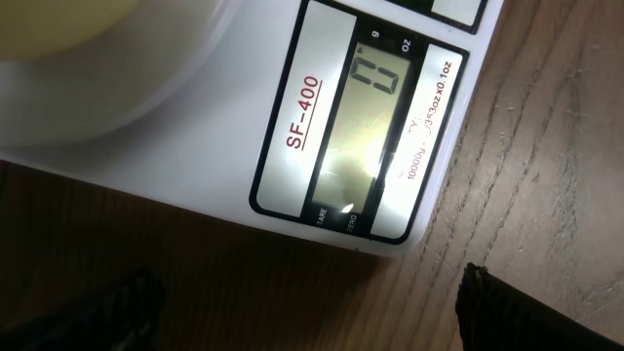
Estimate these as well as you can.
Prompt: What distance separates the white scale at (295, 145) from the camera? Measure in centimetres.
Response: 9.9

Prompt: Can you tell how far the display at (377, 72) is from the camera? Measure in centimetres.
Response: 10.0

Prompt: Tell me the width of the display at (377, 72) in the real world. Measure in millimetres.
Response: 17

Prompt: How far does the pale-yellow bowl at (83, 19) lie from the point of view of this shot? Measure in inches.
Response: 3.1

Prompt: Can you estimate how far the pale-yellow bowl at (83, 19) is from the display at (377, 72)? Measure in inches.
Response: 3.2

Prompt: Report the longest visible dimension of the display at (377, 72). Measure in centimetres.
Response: 5.2

